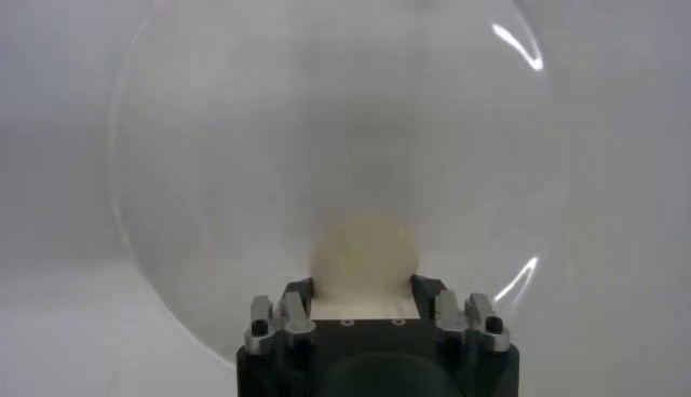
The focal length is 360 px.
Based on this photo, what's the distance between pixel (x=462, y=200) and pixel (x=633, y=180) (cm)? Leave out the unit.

17.3

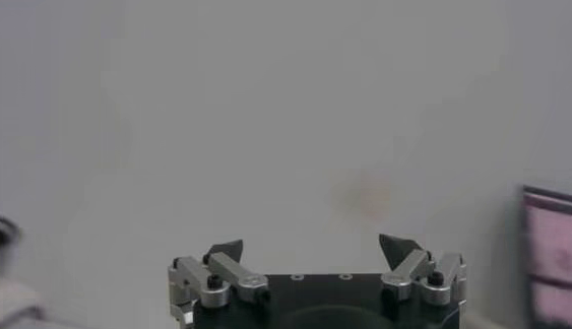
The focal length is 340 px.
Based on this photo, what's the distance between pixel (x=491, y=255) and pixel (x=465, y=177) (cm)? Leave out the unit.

15.9

